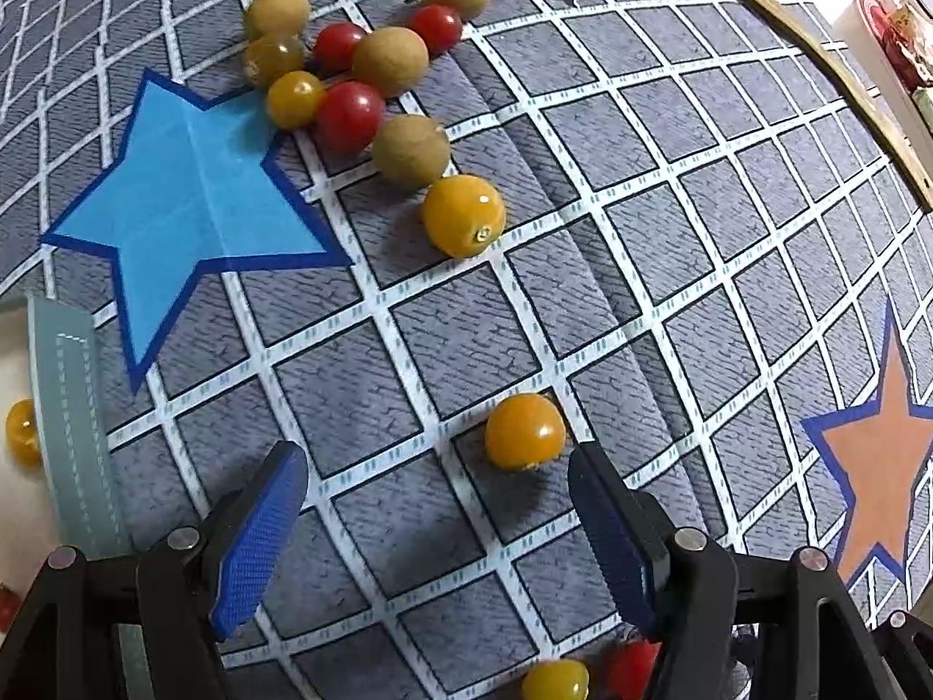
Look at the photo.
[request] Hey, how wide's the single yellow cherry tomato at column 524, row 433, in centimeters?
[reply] 2.3 centimeters.
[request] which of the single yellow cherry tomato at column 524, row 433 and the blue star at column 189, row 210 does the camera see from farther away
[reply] The blue star.
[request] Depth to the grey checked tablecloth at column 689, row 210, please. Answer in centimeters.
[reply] 14.7 centimeters.
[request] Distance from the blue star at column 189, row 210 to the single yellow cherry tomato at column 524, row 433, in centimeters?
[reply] 13.2 centimeters.
